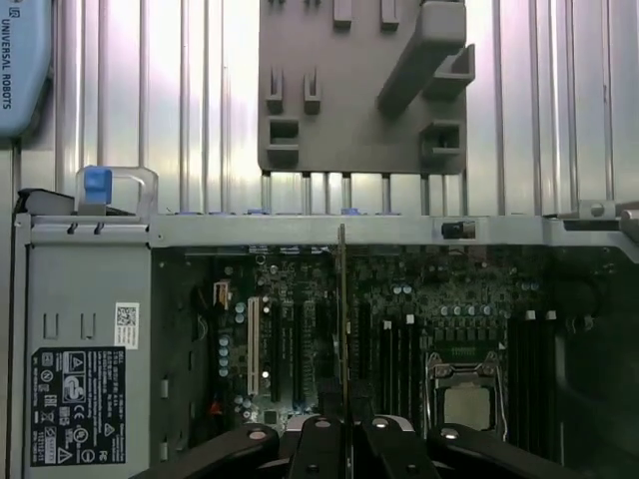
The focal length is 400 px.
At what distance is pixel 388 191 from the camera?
0.395 meters

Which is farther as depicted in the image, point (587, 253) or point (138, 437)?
point (587, 253)

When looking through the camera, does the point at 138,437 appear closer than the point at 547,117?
Yes

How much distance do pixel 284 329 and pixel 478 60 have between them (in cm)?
33.6

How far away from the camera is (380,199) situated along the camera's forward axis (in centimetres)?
39.4

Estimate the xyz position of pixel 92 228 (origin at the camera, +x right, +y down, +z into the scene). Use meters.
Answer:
(-0.123, -0.009, 0.214)

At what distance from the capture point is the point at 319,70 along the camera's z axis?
1.267 feet

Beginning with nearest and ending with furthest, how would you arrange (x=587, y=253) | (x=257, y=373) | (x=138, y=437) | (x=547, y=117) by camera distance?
1. (x=138, y=437)
2. (x=587, y=253)
3. (x=257, y=373)
4. (x=547, y=117)

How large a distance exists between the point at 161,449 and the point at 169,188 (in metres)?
0.235

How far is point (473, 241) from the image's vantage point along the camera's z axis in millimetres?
225

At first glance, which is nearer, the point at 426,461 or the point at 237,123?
the point at 426,461

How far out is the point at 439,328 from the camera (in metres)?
0.372

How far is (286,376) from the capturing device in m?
0.364

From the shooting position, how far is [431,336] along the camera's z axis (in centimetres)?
37.3

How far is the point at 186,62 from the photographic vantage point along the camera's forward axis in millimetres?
387

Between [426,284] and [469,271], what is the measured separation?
44mm

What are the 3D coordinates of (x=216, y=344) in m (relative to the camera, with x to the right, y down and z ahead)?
(-0.092, 0.090, 0.358)

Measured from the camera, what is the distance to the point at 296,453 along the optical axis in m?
0.101

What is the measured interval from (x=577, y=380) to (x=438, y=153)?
0.242 metres

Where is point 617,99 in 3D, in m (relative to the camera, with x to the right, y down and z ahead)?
(0.315, -0.154, 0.411)

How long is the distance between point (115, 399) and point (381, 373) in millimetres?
232

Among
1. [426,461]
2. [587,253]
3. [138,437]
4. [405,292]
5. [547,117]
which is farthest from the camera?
[547,117]

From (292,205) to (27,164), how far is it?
256mm
